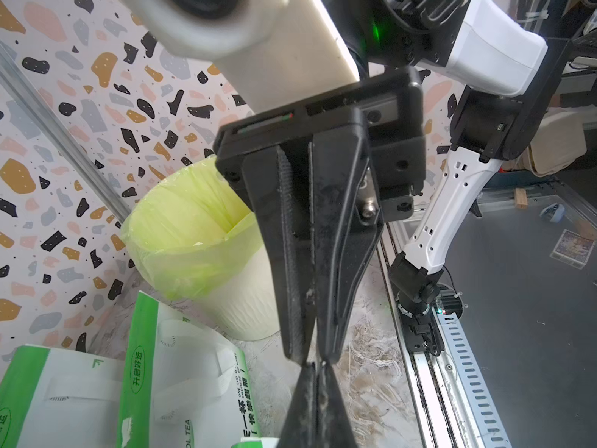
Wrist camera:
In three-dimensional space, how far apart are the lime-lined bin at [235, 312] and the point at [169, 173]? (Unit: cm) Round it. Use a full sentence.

The vector from the lime-lined bin at [235, 312] to the point at [169, 173] has a length of 45 centimeters.

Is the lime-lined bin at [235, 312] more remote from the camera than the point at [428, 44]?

yes

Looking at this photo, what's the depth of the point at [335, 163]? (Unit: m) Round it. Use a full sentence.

The point at [335, 163] is at a depth of 0.10 meters.

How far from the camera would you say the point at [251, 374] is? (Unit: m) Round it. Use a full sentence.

The point at [251, 374] is at a depth of 0.51 meters.

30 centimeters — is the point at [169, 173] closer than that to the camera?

no

